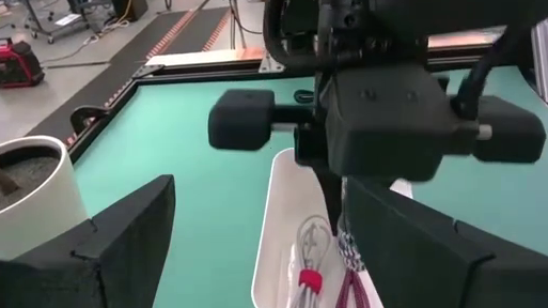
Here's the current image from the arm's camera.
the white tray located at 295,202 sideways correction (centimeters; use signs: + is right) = 6.5
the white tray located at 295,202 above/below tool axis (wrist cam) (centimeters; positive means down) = 16.3
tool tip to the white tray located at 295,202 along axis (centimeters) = 25.5
